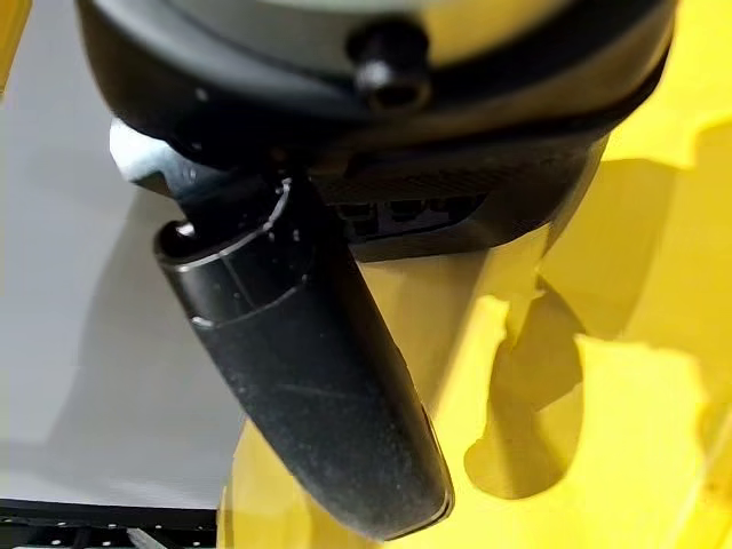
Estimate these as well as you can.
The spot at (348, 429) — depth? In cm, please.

7

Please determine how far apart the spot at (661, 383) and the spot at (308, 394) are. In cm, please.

10

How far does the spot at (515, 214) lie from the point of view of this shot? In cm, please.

9

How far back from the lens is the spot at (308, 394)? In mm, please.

62

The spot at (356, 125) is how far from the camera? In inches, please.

2

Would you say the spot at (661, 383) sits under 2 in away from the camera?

no

